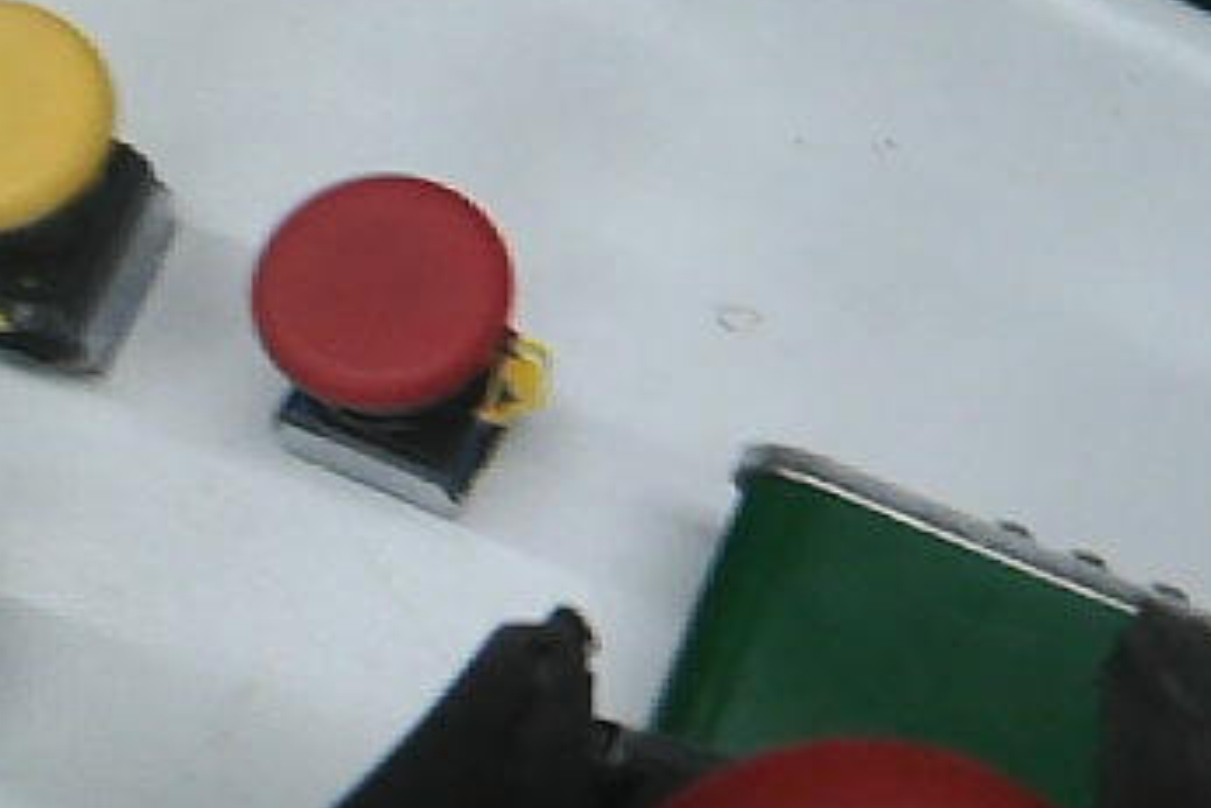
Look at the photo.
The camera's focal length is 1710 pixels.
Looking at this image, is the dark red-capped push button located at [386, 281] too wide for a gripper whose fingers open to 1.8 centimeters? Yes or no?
Yes
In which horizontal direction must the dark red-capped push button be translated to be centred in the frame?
right
